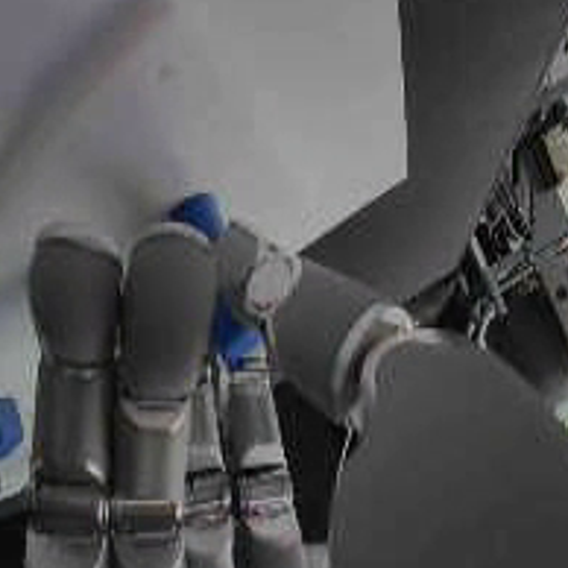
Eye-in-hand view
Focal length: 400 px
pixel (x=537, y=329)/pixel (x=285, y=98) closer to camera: pixel (x=285, y=98)
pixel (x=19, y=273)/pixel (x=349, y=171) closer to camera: pixel (x=19, y=273)
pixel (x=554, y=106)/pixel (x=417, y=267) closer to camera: pixel (x=417, y=267)
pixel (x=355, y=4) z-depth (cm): 10.1
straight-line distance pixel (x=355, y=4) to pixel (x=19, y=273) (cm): 11.4
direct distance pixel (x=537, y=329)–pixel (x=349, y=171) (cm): 119.9
